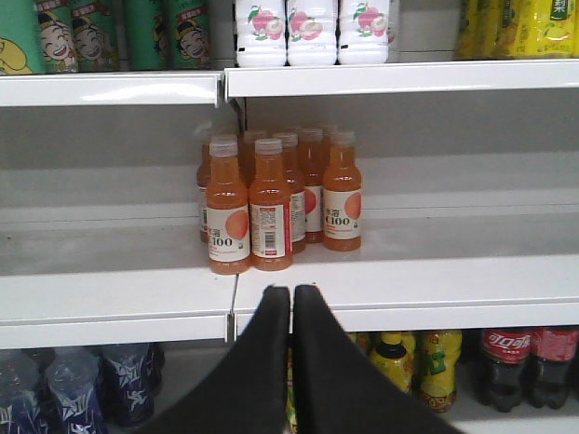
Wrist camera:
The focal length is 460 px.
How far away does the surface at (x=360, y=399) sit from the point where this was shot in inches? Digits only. 2.8
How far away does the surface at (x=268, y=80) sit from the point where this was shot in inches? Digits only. 19.3
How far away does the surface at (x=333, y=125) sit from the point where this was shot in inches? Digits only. 32.5
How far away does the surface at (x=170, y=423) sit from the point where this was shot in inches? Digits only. 2.5
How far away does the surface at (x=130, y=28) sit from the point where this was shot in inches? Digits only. 29.3
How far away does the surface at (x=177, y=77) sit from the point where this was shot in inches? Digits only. 19.3
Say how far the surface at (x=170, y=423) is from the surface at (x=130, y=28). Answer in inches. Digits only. 31.4
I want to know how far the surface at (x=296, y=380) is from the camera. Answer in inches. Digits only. 4.2
